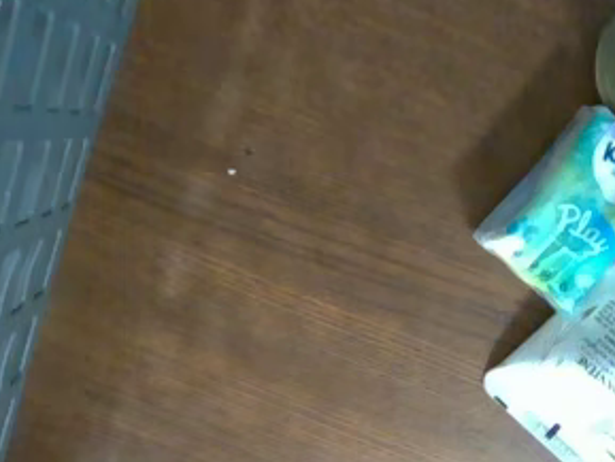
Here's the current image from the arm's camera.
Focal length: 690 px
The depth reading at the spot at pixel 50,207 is 10 in.
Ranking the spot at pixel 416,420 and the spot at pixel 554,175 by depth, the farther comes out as the spot at pixel 416,420.
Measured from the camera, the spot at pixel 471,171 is 12 in away.
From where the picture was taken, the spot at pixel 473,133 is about 12 in away.
